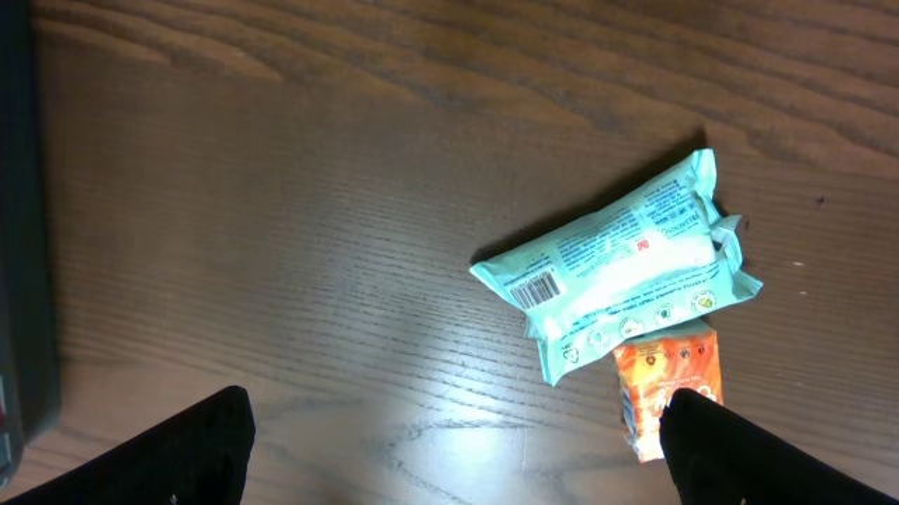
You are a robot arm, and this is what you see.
### Is the green packet on the gripper's right or left side?
Right for the green packet.

